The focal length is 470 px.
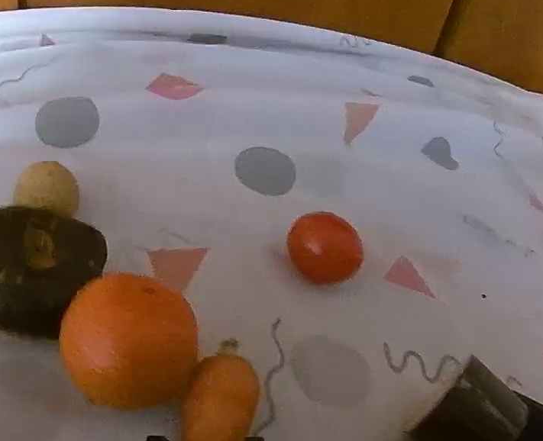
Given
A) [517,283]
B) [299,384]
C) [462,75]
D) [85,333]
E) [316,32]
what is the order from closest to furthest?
[85,333] → [299,384] → [517,283] → [316,32] → [462,75]

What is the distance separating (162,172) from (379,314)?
116 mm

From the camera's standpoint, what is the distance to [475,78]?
0.46 m

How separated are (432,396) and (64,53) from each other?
297 mm

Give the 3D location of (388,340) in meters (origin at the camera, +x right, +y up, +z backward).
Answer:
(0.047, -0.045, -0.177)

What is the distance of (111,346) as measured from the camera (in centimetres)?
10.8

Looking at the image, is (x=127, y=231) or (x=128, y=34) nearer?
(x=127, y=231)

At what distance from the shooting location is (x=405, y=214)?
9.70 inches

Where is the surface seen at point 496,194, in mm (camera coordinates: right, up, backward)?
(156, 25, -301)

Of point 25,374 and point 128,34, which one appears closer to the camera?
point 25,374

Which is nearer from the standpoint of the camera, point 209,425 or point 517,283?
point 209,425

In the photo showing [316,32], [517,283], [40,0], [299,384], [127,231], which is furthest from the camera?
[316,32]

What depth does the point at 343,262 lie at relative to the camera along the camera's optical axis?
18.3cm

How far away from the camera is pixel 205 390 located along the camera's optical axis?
11.9cm

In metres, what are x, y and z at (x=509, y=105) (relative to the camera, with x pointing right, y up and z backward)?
(0.264, 0.139, -0.465)

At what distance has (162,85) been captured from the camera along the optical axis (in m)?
0.29

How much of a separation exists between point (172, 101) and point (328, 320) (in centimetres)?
13.2

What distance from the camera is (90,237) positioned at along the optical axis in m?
0.15

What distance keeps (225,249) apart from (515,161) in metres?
0.27

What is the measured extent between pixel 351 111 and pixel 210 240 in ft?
0.44

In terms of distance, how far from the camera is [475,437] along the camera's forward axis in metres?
0.12

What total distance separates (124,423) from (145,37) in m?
0.30

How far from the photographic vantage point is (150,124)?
227 millimetres
